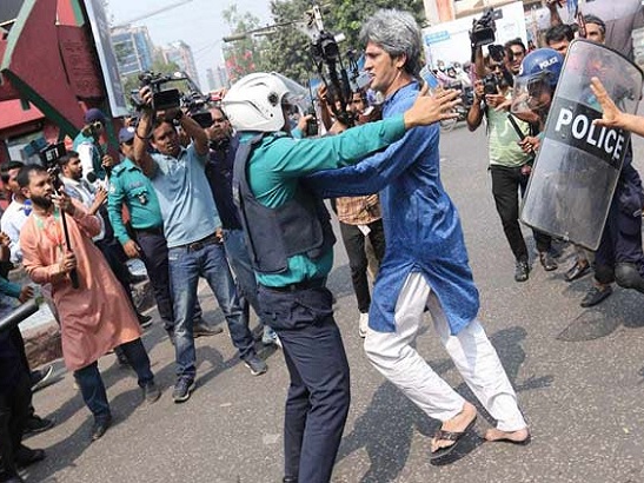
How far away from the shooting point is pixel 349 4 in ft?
123

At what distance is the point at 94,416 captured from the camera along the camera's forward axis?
4509mm

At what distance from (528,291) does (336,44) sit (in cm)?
241

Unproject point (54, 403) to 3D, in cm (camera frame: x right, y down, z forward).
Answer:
(-208, 126, 525)

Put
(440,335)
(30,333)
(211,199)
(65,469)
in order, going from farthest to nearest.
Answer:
(30,333) > (211,199) > (65,469) > (440,335)

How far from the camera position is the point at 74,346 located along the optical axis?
4.23 metres

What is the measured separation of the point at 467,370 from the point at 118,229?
3191mm

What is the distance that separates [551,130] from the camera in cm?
338

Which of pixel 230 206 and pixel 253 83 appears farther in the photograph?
pixel 230 206

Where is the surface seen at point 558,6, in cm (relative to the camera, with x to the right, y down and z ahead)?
(218, -217, 597)

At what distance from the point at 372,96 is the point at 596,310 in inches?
113

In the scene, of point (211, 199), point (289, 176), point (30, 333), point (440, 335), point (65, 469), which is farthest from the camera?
point (30, 333)

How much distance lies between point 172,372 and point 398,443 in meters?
2.57

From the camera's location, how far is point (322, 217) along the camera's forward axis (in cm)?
282

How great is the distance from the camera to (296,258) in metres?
2.69

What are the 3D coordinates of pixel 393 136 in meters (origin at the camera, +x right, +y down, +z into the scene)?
(0.26, -0.38, 2.38)

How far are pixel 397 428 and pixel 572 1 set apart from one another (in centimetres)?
420

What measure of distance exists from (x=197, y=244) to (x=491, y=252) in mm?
2740

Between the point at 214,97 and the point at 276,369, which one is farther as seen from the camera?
the point at 214,97

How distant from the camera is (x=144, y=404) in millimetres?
4753

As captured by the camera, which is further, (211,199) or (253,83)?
(211,199)

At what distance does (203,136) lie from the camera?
4.72 meters

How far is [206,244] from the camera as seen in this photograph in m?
4.75
